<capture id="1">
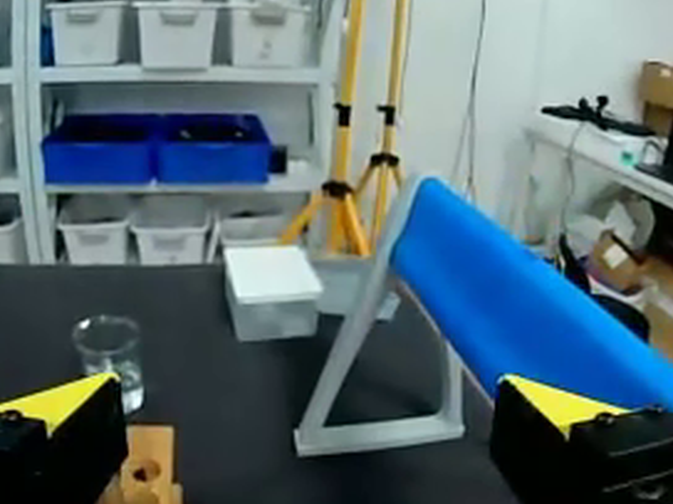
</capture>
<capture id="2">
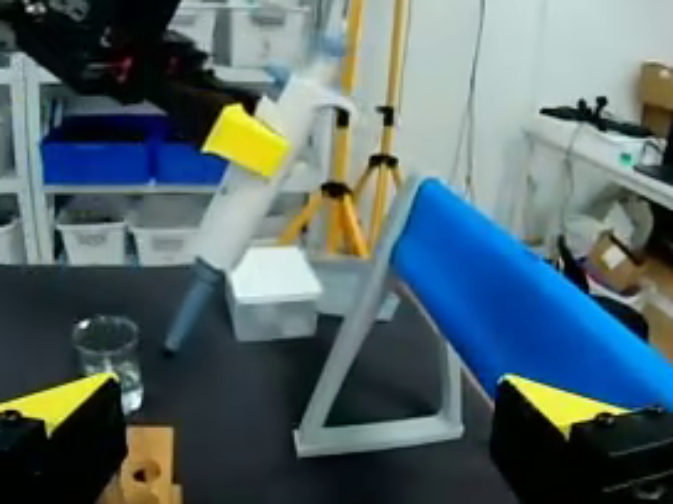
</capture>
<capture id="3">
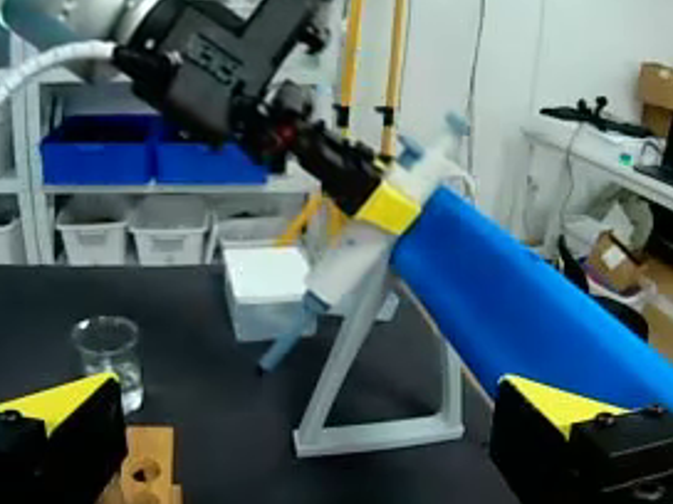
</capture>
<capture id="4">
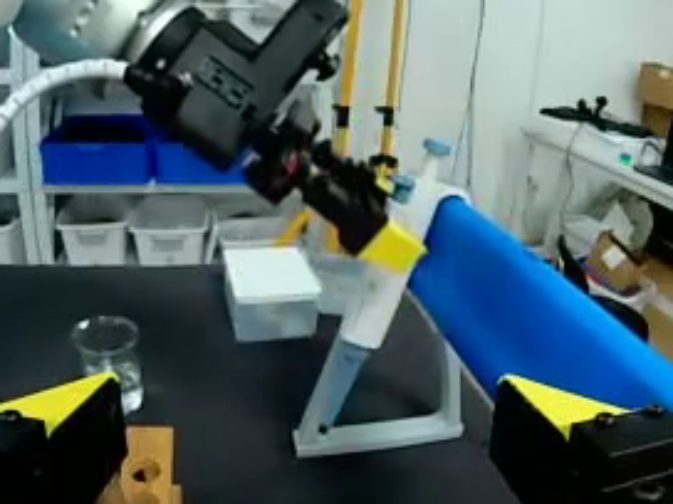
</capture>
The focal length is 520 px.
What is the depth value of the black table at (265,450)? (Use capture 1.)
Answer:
approximately 462 millimeters
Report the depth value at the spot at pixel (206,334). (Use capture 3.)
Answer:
approximately 626 millimeters
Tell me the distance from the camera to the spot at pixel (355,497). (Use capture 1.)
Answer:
approximately 418 millimeters
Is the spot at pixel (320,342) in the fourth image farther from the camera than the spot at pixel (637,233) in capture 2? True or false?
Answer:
false
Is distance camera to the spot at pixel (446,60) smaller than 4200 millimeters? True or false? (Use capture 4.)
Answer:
true
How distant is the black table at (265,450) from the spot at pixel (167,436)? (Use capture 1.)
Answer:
approximately 133 millimeters
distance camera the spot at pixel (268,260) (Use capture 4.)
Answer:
approximately 678 millimeters
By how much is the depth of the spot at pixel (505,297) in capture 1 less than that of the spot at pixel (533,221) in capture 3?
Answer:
2695 millimeters
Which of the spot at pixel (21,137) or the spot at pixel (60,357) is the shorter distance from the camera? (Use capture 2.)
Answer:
the spot at pixel (60,357)
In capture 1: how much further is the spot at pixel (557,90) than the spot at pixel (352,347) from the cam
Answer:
approximately 2285 millimeters
